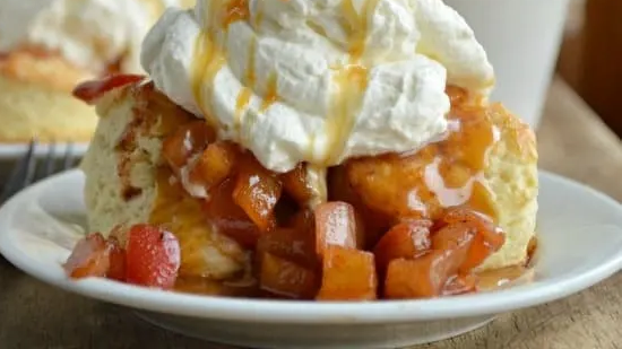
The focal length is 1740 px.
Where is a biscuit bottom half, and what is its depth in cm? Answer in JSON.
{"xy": [353, 181], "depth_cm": 34.5}
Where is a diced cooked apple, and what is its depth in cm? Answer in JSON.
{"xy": [257, 193], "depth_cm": 34.4}
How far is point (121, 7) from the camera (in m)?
0.51
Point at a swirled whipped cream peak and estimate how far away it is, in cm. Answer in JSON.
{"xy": [318, 45], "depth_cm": 34.9}
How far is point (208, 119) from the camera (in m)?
0.35
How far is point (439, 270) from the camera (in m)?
0.33
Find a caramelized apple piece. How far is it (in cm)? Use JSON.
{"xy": [430, 264], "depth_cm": 32.7}
